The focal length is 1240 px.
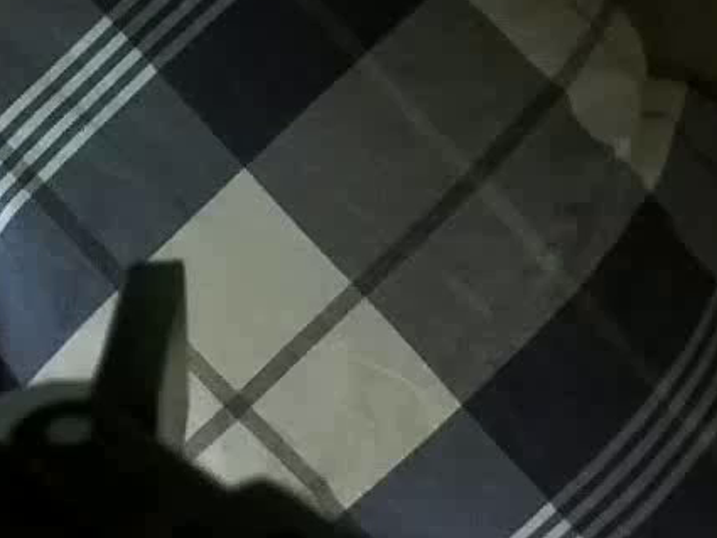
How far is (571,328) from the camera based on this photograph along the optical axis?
60.1cm

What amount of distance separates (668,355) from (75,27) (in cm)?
32.6

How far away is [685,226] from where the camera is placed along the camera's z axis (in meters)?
0.633

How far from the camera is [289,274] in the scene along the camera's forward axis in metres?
0.582

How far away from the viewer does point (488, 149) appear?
23.41 inches

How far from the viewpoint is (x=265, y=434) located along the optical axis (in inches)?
23.37

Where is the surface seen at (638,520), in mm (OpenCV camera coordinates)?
(131, 117, 607)

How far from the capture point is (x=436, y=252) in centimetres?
58.9

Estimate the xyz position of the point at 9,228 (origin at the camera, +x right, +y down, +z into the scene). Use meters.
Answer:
(-0.167, -0.019, 0.582)

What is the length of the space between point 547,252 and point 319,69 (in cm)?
14.0

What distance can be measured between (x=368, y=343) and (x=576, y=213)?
0.391 feet

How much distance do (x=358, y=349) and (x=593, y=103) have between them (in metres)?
0.173

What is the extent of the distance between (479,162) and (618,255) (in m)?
0.083

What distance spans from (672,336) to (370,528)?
0.173 m

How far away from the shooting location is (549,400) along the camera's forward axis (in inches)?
23.61

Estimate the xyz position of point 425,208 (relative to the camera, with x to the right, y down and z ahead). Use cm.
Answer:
(3.1, -2.9, 58.7)

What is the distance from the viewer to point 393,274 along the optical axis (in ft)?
1.926

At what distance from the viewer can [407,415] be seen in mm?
595
